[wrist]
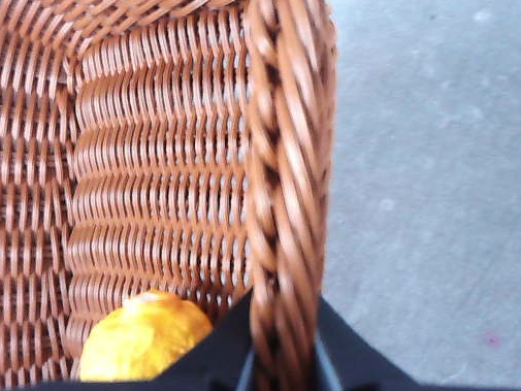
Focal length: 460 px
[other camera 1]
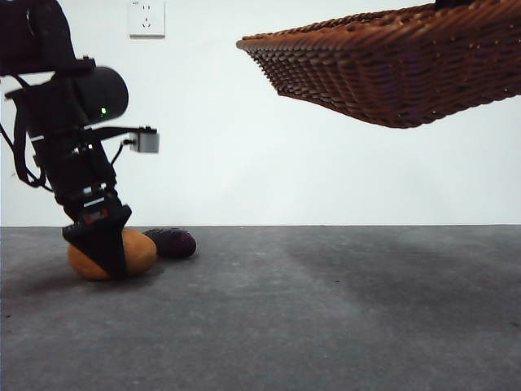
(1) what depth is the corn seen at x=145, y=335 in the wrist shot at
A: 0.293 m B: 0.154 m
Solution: B
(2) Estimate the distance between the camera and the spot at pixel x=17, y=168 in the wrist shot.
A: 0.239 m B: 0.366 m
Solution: A
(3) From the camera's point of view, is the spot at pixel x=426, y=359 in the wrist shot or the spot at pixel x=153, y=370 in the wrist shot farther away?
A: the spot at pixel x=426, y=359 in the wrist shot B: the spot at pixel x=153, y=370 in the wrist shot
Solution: A
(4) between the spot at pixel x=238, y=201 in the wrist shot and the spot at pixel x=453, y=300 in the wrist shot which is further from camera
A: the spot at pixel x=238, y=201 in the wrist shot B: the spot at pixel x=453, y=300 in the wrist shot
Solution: B
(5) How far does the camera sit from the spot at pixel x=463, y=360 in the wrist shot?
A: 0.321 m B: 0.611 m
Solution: A
